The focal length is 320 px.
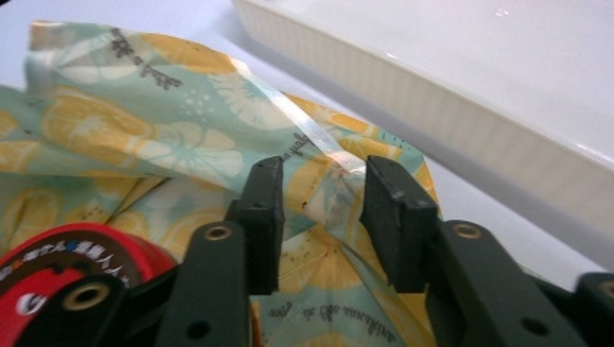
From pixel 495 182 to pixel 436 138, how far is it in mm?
35

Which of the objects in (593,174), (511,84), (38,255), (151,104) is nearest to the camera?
(38,255)

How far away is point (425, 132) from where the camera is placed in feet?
0.535

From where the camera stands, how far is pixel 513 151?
129mm

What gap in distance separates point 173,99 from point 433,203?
11.2 cm

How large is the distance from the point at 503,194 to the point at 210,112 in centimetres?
13.5

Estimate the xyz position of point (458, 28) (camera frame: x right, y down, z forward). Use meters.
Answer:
(0.096, -0.092, 0.196)

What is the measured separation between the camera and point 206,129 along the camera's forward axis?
0.429ft

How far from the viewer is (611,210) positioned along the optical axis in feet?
0.375

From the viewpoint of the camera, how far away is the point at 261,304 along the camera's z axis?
13.1 cm

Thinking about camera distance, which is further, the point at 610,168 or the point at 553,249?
the point at 553,249

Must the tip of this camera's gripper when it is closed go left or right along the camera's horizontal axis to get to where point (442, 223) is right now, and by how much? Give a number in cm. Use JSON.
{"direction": "right", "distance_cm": 2.3}

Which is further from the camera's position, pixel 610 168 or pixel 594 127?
pixel 594 127

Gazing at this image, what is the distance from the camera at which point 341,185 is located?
0.103 metres

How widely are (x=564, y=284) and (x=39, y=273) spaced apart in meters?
0.177

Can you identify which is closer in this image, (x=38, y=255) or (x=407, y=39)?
(x=38, y=255)

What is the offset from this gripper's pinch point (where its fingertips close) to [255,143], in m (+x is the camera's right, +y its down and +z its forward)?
(-0.029, -0.020, 0.012)

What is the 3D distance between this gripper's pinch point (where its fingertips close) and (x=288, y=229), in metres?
0.027

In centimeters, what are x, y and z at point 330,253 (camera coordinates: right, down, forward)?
(0.9, 2.9, 11.5)

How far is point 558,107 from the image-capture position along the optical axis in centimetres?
15.7

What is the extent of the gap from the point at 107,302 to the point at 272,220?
0.036 metres

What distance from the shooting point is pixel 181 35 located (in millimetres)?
257

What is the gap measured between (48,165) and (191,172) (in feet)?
0.289

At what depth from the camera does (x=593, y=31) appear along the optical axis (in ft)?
0.574

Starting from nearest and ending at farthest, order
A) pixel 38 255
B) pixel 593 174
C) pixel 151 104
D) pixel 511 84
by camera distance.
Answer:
pixel 38 255 → pixel 593 174 → pixel 151 104 → pixel 511 84

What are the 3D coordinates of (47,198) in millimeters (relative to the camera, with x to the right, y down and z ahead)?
(-137, 13, 165)

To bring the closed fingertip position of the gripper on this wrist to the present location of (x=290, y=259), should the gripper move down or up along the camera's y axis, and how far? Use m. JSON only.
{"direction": "down", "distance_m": 0.025}
